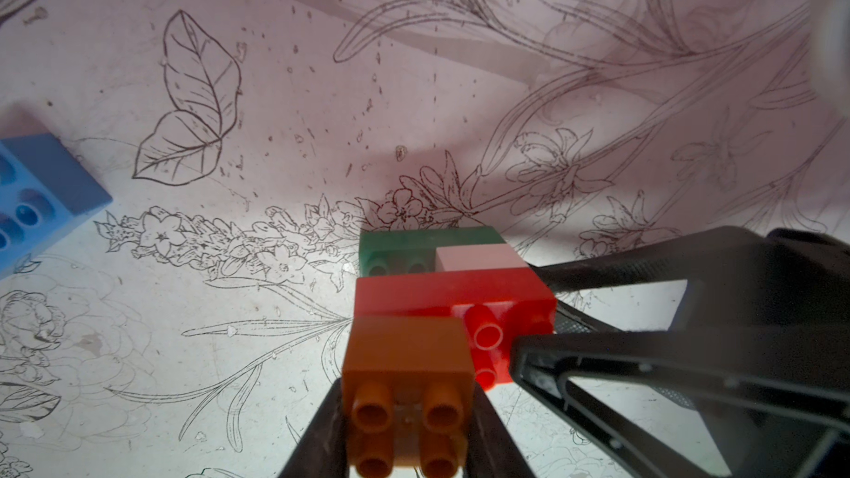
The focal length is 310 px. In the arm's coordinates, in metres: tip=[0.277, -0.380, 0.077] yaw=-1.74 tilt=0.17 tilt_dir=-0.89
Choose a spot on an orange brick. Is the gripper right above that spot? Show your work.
Orange brick: pixel (407, 353)
Where the gripper would land: (409, 398)
Error right in the picture ≈ -0.002 m
Error up in the picture ≈ 0.024 m
Picture right, in the arm's axes = (cos(yaw), sin(yaw)) = (cos(-1.74), sin(-1.74)) = (-0.168, -0.986)
Picture up, in the arm's axes = (-sin(yaw), cos(yaw)) = (0.986, -0.168)
Move = error right * picture right + error up * picture up = -0.002 * (-0.168, -0.986) + 0.024 * (0.986, -0.168) = (0.024, -0.002) m
New position = tip + move = (0.277, -0.380) + (0.024, -0.002) = (0.301, -0.382) m
Length of the move = sqrt(0.024^2 + (-0.002)^2) = 0.024 m
Lined up (within 0.02 m)? 0.024 >= 0.02, so no
